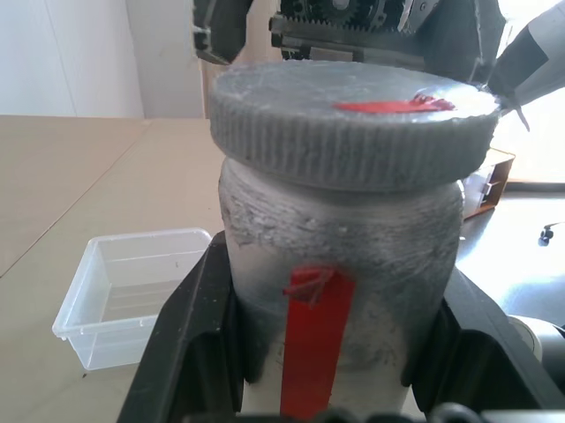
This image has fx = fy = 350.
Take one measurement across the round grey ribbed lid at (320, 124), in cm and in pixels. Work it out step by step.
True size ~ 4.6 cm
Edges: (211, 120), (492, 132)
Size in pixels = sqrt((492 - 211)**2 + (132 - 120)**2) = 281 px
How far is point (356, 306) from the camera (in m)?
0.057
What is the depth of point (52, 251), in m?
0.334
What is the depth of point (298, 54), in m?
0.130
